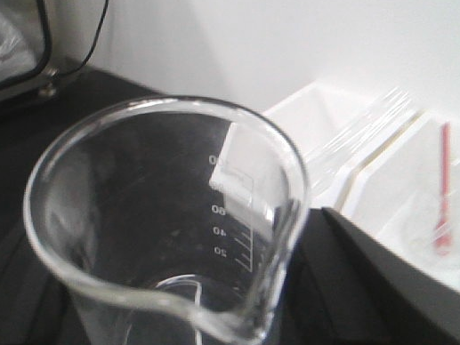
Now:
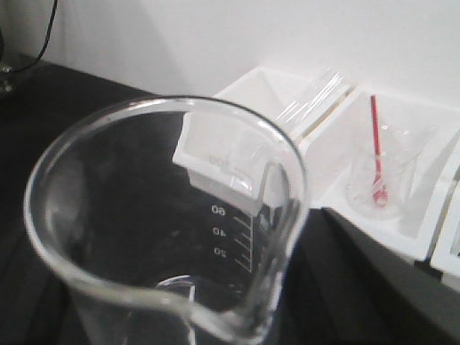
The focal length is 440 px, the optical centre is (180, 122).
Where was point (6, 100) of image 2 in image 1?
[49, 104]
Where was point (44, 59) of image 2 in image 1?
[89, 64]
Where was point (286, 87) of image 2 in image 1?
[343, 109]
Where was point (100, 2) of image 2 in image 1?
[151, 8]
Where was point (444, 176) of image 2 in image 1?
out of view
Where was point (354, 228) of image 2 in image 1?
on the gripper
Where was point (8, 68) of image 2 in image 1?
[53, 72]
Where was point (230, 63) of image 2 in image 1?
[282, 79]
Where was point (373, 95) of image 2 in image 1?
[444, 123]
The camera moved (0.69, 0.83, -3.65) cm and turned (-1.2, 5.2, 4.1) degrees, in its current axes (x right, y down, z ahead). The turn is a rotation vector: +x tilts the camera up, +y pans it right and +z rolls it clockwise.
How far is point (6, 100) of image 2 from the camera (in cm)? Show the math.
In image 1: (49, 104)
Lens distortion: small
Corrected for the turn = (49, 104) rotated by (1.2, -5.2, -4.1) degrees = (3, 105)
Parallax in y = 105 - 100 = 5 px, too small to triangulate
Estimated depth ~ 98.6 cm
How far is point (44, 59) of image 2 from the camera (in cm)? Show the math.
In image 1: (89, 64)
Lens distortion: small
Corrected for the turn = (89, 64) rotated by (1.2, -5.2, -4.1) degrees = (42, 61)
Parallax in x = 42 - 44 = -2 px, too small to triangulate
Estimated depth ~ 115.7 cm
